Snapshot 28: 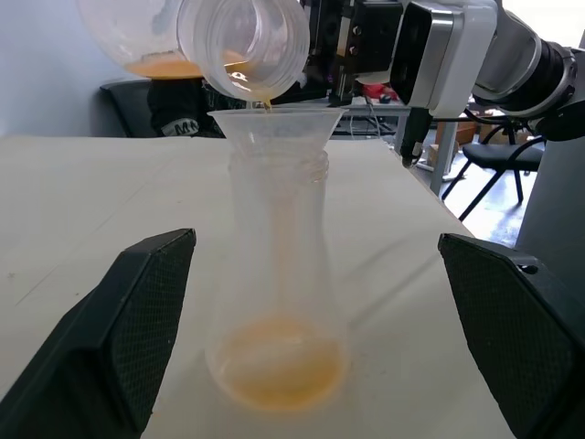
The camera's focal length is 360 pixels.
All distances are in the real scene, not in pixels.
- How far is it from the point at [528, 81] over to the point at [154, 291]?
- 30.9 cm.
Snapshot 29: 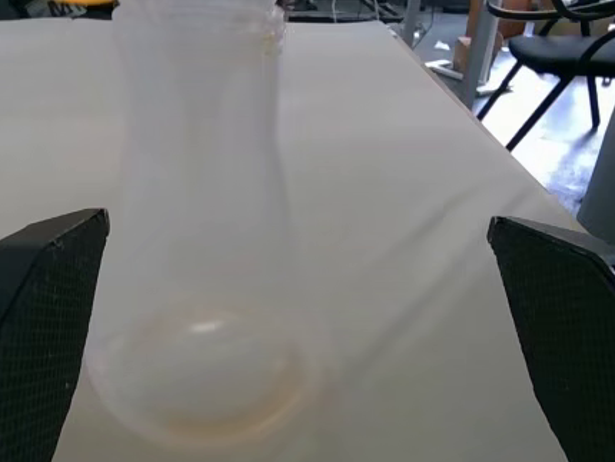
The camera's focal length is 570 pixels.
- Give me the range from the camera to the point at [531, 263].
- 9.6 cm.
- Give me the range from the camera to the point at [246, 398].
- 20.1 cm.
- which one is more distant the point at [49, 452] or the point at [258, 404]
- The point at [258, 404].
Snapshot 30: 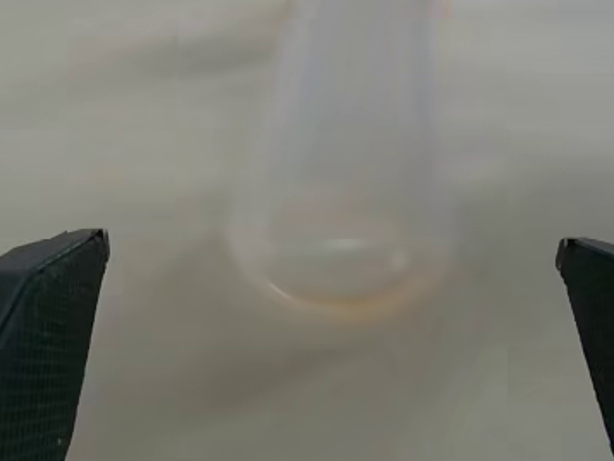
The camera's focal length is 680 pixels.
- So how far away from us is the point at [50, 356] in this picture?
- 7.8 cm.
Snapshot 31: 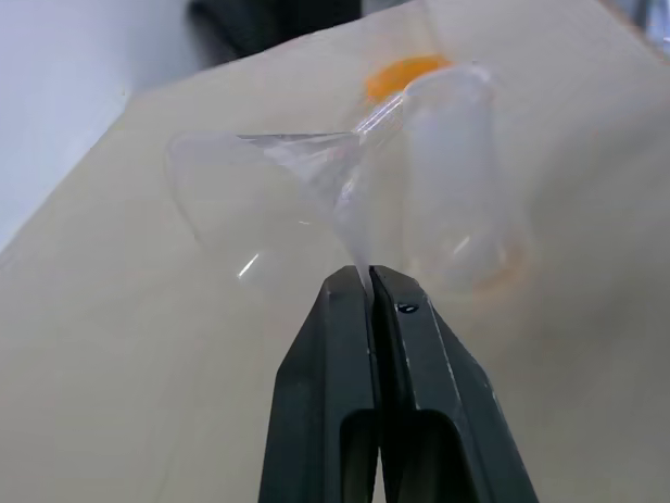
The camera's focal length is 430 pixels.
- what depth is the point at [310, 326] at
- 7.2 cm.
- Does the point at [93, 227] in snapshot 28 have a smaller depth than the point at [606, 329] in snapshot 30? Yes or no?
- No.
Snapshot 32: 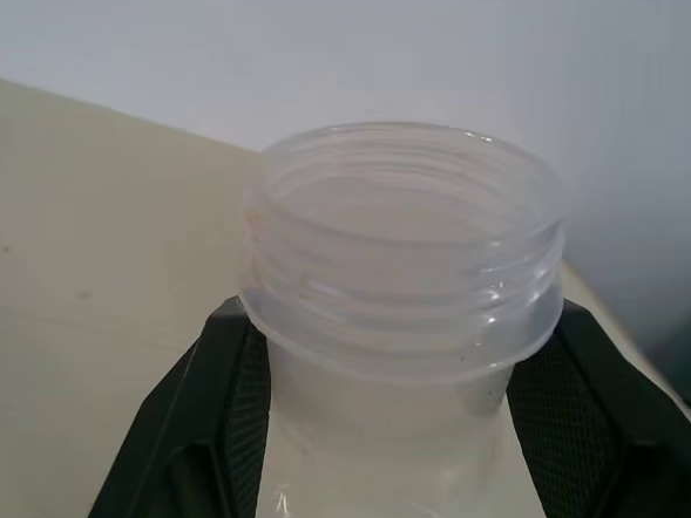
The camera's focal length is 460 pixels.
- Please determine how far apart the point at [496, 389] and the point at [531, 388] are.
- 0.6 cm.
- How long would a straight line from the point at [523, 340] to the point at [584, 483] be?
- 2.1 cm.
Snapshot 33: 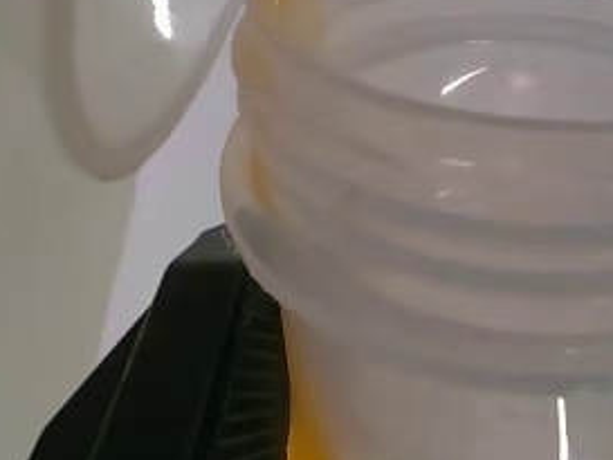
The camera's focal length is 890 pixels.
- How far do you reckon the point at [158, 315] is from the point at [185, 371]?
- 0.7 cm.
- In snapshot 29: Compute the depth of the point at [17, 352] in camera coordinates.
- 6.4 cm.
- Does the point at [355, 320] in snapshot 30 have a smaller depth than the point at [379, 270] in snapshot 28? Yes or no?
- Yes.
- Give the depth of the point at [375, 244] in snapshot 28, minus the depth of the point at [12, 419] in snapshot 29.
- 28.8 cm.
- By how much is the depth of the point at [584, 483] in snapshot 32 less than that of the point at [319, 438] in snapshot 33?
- 2.2 cm.
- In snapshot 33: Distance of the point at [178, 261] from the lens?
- 7.8 cm.
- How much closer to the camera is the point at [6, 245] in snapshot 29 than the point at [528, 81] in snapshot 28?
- 19.3 cm.
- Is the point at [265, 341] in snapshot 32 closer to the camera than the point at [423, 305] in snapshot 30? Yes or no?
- Yes.
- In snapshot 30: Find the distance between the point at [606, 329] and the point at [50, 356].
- 7.2 cm.
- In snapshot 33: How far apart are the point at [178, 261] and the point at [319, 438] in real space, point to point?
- 2.3 cm.
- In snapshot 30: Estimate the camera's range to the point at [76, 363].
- 8.8 cm.
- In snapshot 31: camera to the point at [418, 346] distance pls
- 6.6 cm.
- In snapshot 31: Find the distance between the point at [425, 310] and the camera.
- 7.3 cm.
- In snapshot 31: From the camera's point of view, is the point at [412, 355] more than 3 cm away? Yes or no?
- Yes.
